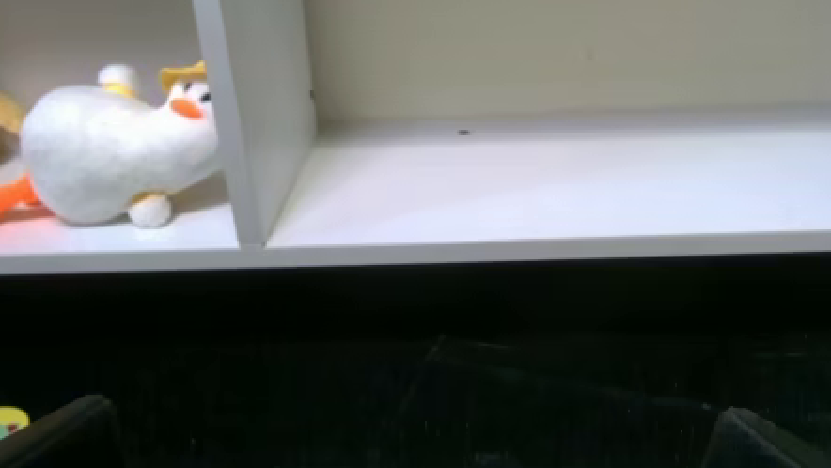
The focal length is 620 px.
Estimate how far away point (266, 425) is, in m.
0.338
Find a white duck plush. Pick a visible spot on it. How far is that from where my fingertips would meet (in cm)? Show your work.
Where the fingertips would meet: pixel (416, 413), depth ≈ 9.9 cm
White duck plush: pixel (113, 153), depth ≈ 32.4 cm
Forward = object depth − fingertip depth = 32.4 − 9.9 = 22.5 cm
Right of the fingertips ≈ -15.9 cm
Down from the fingertips ≈ -6.8 cm
Total distance = √(forward² + right² + down²) = √(22.5² + (-15.9)² + (-6.8)²) = 28.4 cm
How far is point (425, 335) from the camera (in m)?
0.397
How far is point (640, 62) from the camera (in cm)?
43.4
